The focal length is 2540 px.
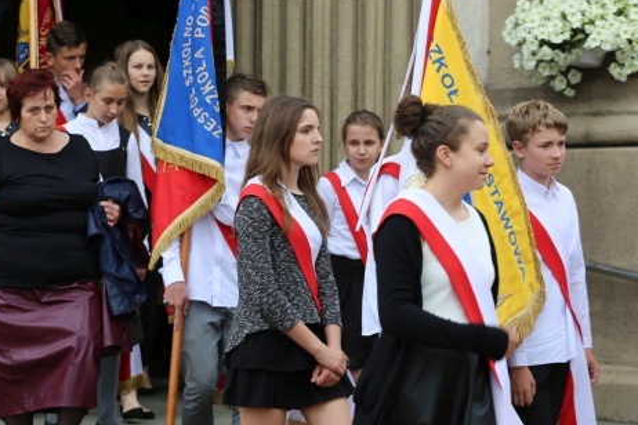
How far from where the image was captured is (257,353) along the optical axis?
9317 millimetres

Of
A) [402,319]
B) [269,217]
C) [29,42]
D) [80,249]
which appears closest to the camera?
[402,319]

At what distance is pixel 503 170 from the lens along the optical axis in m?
10.2

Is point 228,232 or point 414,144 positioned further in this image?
point 228,232

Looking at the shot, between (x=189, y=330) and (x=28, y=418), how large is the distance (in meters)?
0.79

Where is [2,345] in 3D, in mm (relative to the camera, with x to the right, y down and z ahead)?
(-1360, 572, 10866)

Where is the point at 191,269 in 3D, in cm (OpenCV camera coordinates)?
(-56, 25, 1103)

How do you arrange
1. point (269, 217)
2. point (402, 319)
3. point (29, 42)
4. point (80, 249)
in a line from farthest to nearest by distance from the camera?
point (29, 42)
point (80, 249)
point (269, 217)
point (402, 319)

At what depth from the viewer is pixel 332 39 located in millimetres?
15335

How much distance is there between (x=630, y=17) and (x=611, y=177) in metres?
0.90

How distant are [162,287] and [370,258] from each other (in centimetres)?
300

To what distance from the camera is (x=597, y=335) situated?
540 inches

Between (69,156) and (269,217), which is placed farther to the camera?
(69,156)

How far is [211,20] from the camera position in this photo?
11789 millimetres

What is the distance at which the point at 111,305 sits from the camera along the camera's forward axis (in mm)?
11013

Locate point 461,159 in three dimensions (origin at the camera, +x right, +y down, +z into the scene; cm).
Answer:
(45, -17, 803)

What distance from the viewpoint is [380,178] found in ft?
35.8

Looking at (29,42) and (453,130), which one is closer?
(453,130)

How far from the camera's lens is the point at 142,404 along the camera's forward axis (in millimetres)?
13740

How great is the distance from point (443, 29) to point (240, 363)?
2.03m

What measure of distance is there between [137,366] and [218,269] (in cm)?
152

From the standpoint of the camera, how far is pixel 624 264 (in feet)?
44.5

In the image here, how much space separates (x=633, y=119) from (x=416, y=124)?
561 centimetres
